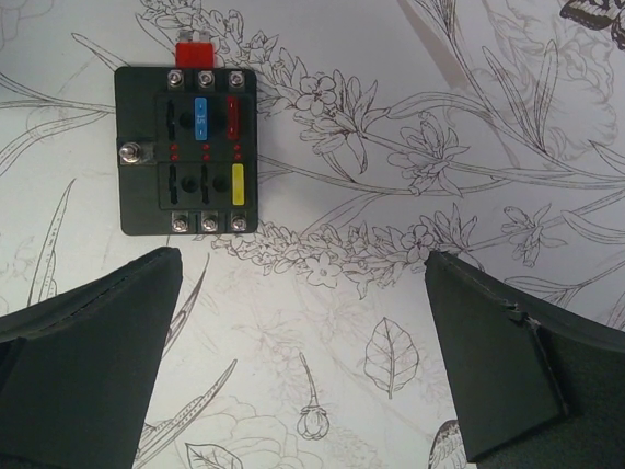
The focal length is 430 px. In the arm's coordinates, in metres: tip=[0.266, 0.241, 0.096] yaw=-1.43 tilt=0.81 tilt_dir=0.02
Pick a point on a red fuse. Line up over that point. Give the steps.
Red fuse: at (234, 113)
Going straight down, the gripper lands at: (279, 228)
Gap right in the image: about -0.022 m
Gap up in the image: about 0.058 m
Image right, in the arm's axes = (cos(yaw), sin(yaw)) = (cos(-1.43), sin(-1.43)) = (0.140, -0.990)
Image up, in the arm's axes = (-sin(yaw), cos(yaw)) = (0.990, 0.140)
Move = gap right * image right + gap up * image up = -0.022 * (0.140, -0.990) + 0.058 * (0.990, 0.140) = (0.054, 0.030) m
New position = tip + move = (0.266, 0.241) + (0.054, 0.030) = (0.320, 0.271) m
Length of the move = sqrt(0.054^2 + 0.030^2) = 0.062 m
Already lined up (within 0.02 m)? 0.062 >= 0.02, so no
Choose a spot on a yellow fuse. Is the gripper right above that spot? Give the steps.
Yellow fuse: at (236, 170)
Going straight down, the gripper lands at: (279, 228)
Gap right in the image: about -0.022 m
Gap up in the image: about 0.031 m
Image right, in the arm's axes = (cos(yaw), sin(yaw)) = (cos(-1.43), sin(-1.43)) = (0.140, -0.990)
Image up, in the arm's axes = (-sin(yaw), cos(yaw)) = (0.990, 0.140)
Move = gap right * image right + gap up * image up = -0.022 * (0.140, -0.990) + 0.031 * (0.990, 0.140) = (0.028, 0.026) m
New position = tip + move = (0.266, 0.241) + (0.028, 0.026) = (0.294, 0.267) m
Length of the move = sqrt(0.028^2 + 0.026^2) = 0.038 m
Lined up (within 0.02 m)? 0.038 >= 0.02, so no
